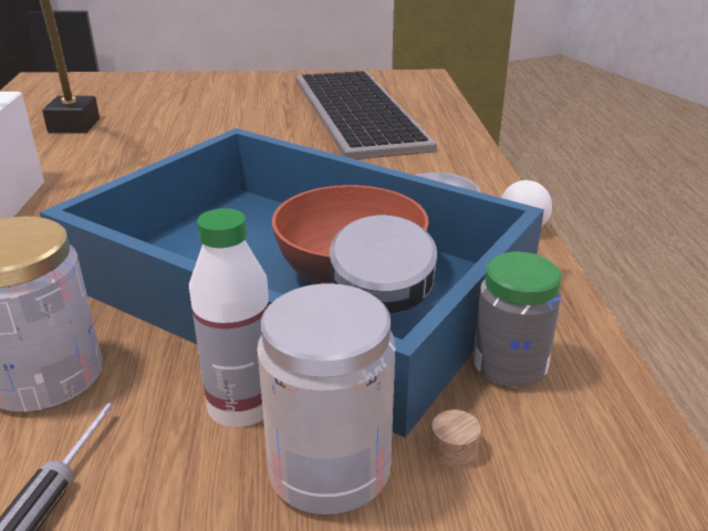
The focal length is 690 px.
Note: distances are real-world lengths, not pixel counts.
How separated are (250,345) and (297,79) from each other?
829 millimetres

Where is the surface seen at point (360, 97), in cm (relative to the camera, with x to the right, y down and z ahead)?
(1.0, -26.7, 110.8)

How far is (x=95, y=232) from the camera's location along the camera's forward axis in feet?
1.988

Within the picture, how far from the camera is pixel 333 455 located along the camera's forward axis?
16.15 inches

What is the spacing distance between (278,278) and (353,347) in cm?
30.5

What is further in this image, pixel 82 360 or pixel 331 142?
pixel 331 142

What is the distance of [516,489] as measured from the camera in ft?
1.505

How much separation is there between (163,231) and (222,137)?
129mm

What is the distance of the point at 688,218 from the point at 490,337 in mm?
2341

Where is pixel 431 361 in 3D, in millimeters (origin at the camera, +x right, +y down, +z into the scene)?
(57, 69, 501)

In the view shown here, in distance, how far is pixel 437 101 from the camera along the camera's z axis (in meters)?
1.151

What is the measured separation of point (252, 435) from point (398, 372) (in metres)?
0.118

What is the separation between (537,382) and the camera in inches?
21.27

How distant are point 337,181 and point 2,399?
0.385 metres

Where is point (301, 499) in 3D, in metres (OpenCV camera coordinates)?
(-0.032, 0.145, 0.435)

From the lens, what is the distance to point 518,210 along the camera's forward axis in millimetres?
648

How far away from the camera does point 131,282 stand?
608 mm

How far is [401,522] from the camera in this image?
0.438 m

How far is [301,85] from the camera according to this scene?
3.877ft
